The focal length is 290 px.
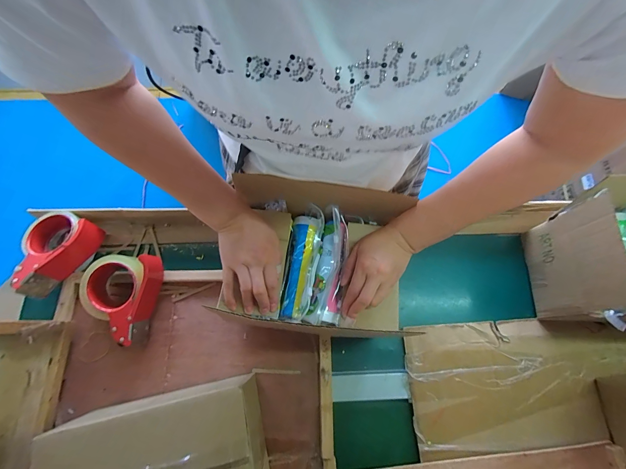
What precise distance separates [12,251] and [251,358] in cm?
158.9

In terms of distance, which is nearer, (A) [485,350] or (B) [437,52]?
(B) [437,52]

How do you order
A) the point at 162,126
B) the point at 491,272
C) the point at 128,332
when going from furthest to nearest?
the point at 491,272 → the point at 128,332 → the point at 162,126

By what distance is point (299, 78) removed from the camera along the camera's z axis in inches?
7.87

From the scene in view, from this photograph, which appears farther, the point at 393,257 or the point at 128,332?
the point at 128,332

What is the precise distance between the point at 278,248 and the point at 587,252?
1.525 ft

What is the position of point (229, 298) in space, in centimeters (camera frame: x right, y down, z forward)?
(-11.4, 8.7, 40.0)

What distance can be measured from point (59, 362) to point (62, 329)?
0.050m

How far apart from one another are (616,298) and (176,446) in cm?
60.6

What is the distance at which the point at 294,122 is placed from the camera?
23.2 centimetres

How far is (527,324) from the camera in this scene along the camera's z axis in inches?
21.15

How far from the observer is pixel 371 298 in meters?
0.399

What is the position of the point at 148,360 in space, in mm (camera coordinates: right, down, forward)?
(-279, 214, 499)

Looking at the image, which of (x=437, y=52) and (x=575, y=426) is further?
(x=575, y=426)

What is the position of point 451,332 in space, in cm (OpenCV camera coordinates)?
(24.7, 17.5, 52.5)

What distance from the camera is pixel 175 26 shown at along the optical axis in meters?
0.178

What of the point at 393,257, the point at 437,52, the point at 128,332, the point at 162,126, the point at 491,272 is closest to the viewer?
the point at 437,52

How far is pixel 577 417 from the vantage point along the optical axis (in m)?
0.503

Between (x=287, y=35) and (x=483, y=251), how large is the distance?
0.615 metres

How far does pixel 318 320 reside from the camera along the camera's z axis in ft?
1.342

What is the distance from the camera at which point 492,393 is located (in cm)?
49.9

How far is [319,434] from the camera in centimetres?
47.7

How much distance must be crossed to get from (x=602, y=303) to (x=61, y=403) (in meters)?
0.819
